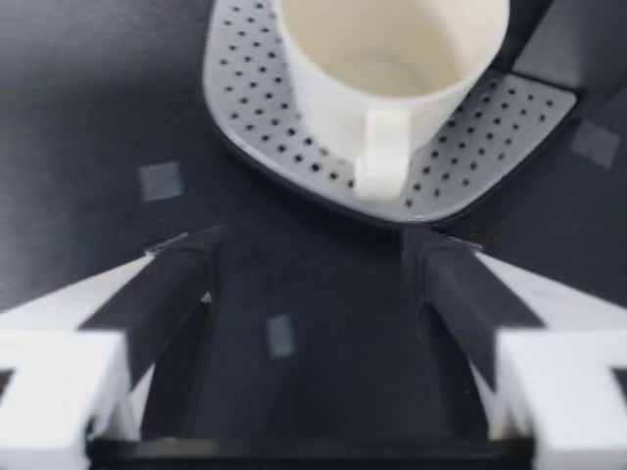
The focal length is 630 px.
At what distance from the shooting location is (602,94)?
11.58 inches

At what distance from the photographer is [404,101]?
0.202 m

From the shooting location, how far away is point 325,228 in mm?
317

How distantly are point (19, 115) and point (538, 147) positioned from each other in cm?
26.3

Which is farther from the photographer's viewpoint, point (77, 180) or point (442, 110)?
point (77, 180)

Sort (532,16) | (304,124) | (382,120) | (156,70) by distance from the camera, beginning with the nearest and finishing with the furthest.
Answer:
1. (382,120)
2. (532,16)
3. (304,124)
4. (156,70)

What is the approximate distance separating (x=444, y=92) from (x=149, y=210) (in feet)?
0.564

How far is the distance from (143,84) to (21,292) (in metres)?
0.124

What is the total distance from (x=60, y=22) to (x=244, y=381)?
21.9 centimetres

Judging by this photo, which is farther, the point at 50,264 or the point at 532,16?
the point at 50,264

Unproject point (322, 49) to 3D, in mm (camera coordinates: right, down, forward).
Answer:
(6, -91, 291)

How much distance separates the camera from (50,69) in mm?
334

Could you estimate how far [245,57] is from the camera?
301 millimetres

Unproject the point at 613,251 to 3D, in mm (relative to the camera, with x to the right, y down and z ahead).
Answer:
(153, 4, 314)

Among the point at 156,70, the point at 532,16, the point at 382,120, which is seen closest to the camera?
the point at 382,120

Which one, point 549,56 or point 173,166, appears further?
point 173,166

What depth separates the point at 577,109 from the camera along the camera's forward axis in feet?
1.009

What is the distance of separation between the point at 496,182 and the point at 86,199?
0.202m

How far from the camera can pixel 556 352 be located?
65mm

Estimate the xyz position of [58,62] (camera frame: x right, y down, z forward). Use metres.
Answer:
(-0.136, -0.098, 0.335)

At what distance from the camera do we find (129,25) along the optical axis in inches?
13.41

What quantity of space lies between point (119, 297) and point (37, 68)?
0.298 m

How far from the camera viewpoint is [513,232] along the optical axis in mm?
316
